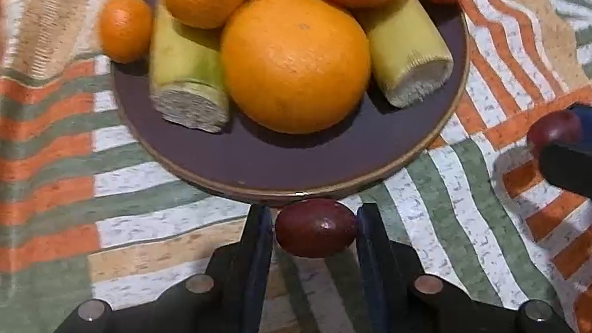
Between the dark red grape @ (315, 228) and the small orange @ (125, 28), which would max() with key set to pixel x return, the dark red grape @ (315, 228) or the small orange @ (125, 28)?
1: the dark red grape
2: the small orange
1
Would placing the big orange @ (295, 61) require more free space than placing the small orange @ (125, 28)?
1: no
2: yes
2
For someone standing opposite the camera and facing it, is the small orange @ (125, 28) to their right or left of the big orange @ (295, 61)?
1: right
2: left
1
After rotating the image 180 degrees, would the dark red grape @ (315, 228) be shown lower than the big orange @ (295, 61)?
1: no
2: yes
1
